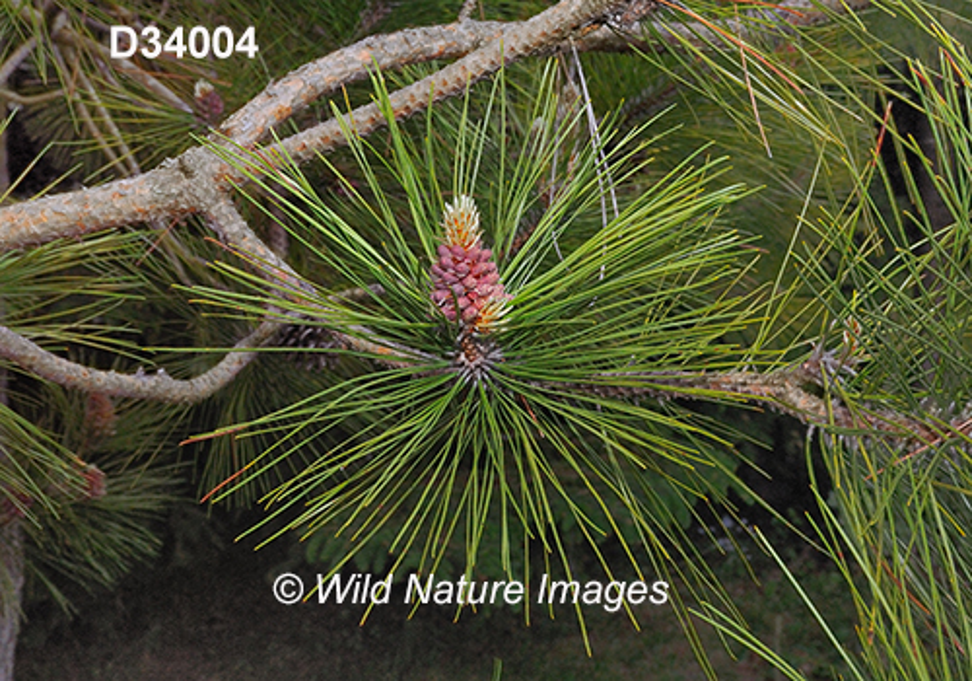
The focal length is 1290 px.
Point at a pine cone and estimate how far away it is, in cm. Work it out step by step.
Location: (467, 273)
Endpoints: (455, 201), (475, 331)
Apparent span = sqrt((475 - 455)^2 + (331 - 201)^2) = 132 px
Actual span ≈ 6.8 cm
Distance = focal length * actual span / apparent span = 1290 * 6.8 / 132 = 66.5 cm
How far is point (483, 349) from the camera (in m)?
0.70
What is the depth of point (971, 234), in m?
0.61
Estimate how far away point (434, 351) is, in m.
0.71
